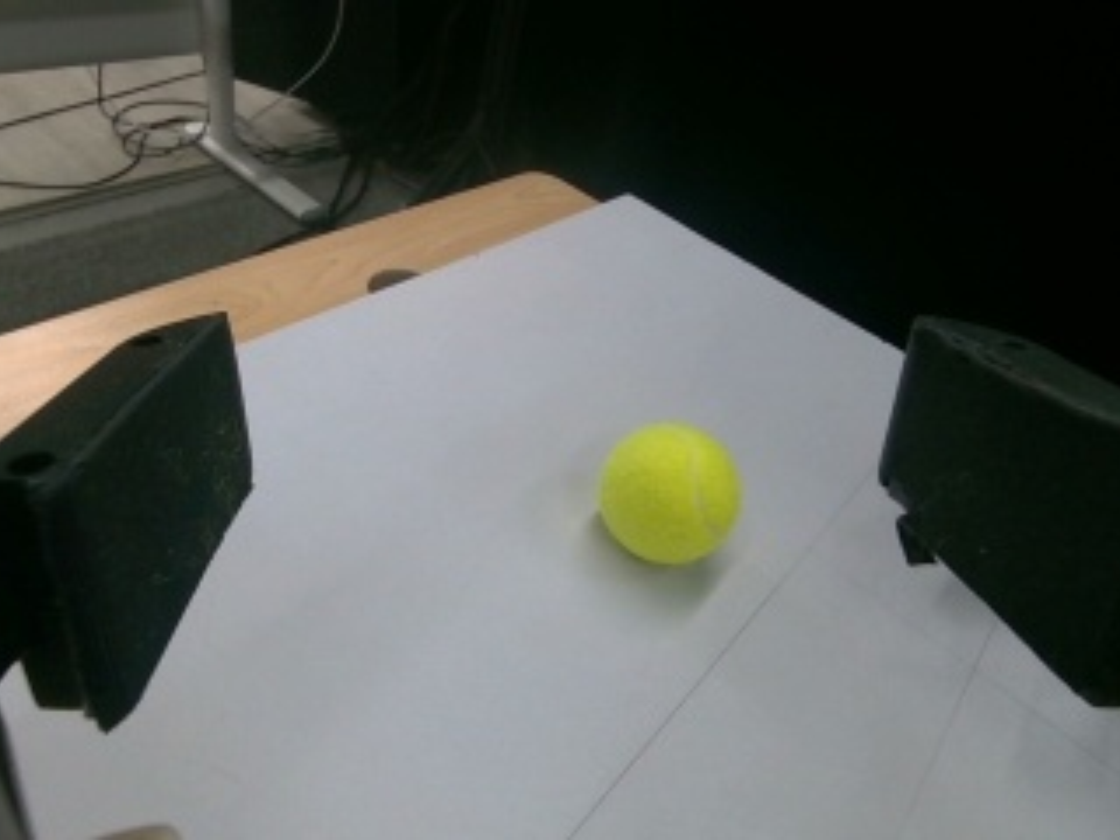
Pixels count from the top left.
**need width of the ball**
That'd be about 63 mm.

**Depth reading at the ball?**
That's 333 mm.

